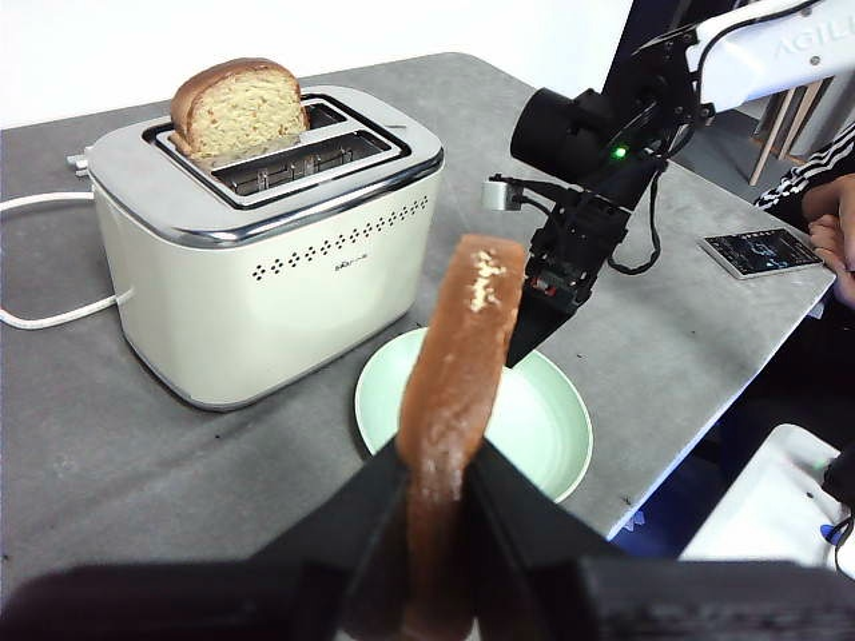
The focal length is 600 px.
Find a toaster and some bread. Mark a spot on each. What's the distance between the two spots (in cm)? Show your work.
Toaster: pixel (259, 261), depth: about 38.7 cm
Bread: pixel (238, 106), depth: about 43.2 cm
Difference in the image plane: about 11.8 cm
Depth difference = 43.2 - 38.7 = 4.5 cm
Total distance = sqrt(difference in the image plane^2 + depth difference^2) = sqrt(11.8^2 + 4.5^2) = 12.6 cm
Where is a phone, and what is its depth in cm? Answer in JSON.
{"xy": [750, 254], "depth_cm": 80.2}
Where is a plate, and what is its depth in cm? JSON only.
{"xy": [539, 426], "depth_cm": 52.3}
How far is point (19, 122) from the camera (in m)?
0.733
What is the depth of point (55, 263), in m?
0.574
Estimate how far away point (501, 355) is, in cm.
11.5
